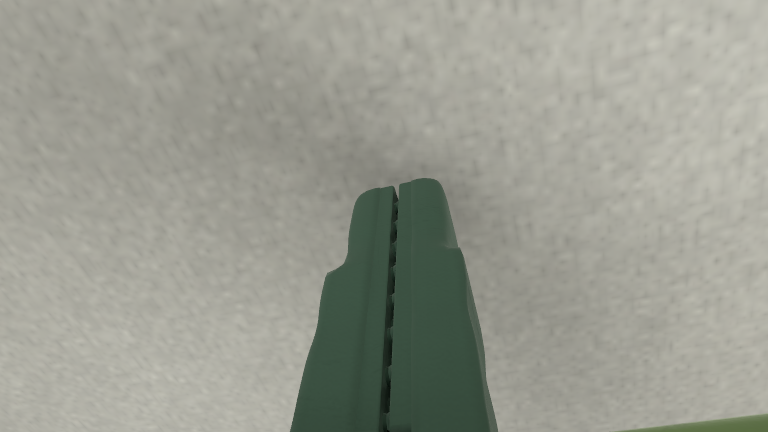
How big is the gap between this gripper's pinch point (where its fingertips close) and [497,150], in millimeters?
29

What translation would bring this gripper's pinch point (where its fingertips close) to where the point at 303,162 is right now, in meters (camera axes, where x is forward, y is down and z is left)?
(0.006, -0.007, 0.032)

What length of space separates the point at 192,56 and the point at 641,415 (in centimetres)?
21.8

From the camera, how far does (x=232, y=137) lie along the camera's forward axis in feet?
0.49

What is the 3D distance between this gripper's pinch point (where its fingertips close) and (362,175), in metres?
0.02

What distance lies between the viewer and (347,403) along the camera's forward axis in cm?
7.0

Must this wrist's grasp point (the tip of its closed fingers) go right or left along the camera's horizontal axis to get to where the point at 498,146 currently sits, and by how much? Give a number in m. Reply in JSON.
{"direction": "right", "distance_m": 0.027}

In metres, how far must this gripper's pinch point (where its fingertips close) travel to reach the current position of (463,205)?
0.02

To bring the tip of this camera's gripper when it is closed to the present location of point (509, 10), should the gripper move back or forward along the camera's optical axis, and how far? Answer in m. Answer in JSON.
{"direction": "back", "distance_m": 0.020}

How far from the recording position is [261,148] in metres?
0.15

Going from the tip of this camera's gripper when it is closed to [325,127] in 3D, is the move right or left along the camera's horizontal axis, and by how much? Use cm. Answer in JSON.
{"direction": "left", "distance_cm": 2.4}

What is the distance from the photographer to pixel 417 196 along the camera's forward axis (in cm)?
11.4

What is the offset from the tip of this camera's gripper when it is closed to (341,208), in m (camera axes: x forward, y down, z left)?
(0.014, 0.007, 0.021)

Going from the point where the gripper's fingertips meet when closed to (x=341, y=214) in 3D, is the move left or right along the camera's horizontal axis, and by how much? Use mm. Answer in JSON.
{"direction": "left", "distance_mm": 21}

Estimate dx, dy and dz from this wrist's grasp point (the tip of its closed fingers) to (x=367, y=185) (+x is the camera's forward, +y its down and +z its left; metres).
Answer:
(0.009, -0.001, 0.012)

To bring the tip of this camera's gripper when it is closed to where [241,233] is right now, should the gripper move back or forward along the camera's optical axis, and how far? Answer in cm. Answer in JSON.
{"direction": "forward", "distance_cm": 2.1}

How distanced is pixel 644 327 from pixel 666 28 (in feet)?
0.35

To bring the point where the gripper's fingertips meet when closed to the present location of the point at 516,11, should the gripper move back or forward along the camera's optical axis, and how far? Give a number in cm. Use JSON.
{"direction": "back", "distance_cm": 2.0}

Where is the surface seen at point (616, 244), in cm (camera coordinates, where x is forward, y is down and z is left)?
(16.2, 0.9, -7.7)
